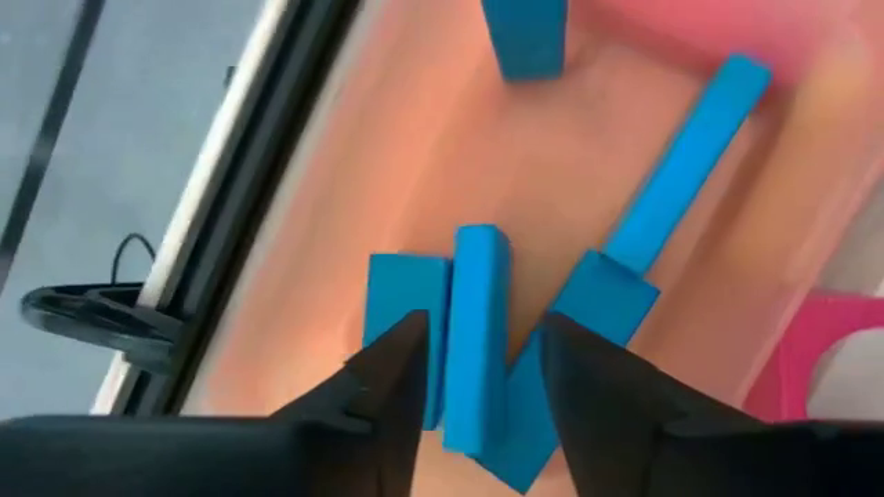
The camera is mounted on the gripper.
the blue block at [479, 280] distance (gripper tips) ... 4.2 cm
